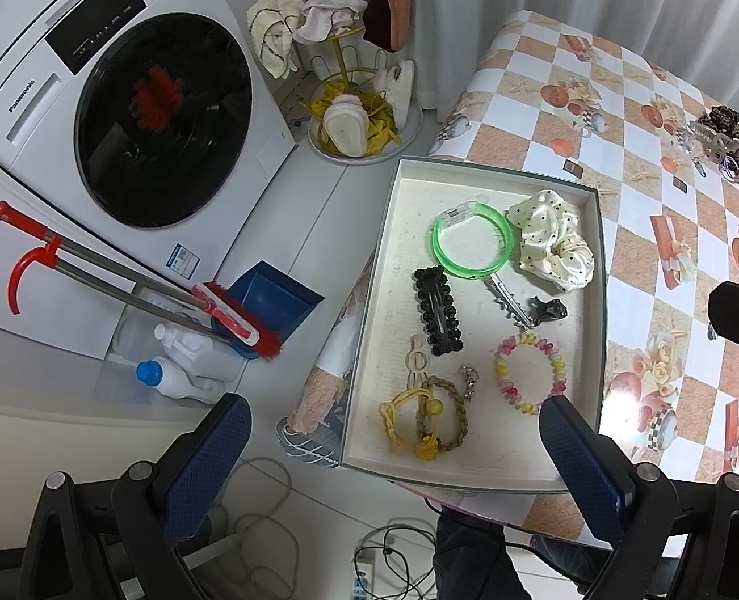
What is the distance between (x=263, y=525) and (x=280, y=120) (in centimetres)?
118.4

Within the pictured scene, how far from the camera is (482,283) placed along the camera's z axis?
1.021 ft

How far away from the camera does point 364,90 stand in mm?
1039

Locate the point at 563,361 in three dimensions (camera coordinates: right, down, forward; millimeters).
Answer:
(174, 56, 278)

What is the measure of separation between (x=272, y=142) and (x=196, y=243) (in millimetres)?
388

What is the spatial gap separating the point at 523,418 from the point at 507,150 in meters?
0.29

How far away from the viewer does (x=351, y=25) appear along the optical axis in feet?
2.12

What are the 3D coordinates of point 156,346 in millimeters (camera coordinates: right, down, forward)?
(-541, 118, 763)

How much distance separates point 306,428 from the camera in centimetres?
30.9

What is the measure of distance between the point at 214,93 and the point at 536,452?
901mm

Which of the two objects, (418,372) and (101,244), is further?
(101,244)

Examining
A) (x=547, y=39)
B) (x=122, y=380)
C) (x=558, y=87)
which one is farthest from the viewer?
(x=122, y=380)

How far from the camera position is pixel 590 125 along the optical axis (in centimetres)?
35.4

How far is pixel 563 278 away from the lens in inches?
10.88

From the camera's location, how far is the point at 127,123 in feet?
1.62

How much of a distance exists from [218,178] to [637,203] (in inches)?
35.39

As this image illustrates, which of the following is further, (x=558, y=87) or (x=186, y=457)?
(x=558, y=87)

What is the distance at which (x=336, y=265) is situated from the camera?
981mm

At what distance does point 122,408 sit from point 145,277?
249mm

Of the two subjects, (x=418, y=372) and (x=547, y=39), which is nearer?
(x=418, y=372)

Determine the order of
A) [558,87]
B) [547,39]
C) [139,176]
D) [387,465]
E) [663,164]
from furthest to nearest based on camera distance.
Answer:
[139,176] > [547,39] > [558,87] > [663,164] > [387,465]

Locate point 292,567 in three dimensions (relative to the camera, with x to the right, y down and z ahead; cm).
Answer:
(-22.8, 73.7, 74.4)

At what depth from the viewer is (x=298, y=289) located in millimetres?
967
